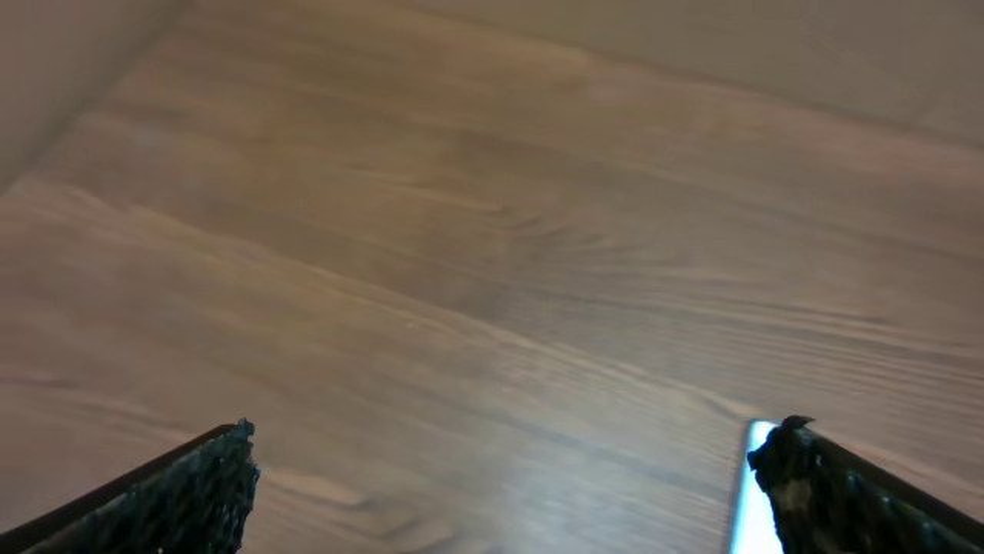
Q1. how far away is the phone from the camera in this shot
1: 0.565m
2: 0.366m
A1. 2

Q2. Am I to the right of the phone, meaning I should slide left?
1: Yes
2: No
A2. 2

Q3. Camera frame question: should the TCP go up or down to point at the phone?
1: down
2: up
A3. 1

